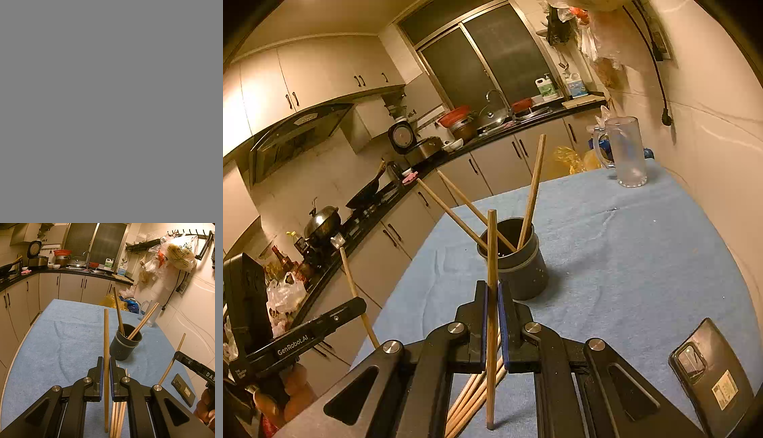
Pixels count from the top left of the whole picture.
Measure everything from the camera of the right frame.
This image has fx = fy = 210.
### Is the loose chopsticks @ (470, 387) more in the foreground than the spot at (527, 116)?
yes

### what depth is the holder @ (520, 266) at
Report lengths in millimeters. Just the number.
255

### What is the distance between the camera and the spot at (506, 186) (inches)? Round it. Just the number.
64

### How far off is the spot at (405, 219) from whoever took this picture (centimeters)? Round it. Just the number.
129

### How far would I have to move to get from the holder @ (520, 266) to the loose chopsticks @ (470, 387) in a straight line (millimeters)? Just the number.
175

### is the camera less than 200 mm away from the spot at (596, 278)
no

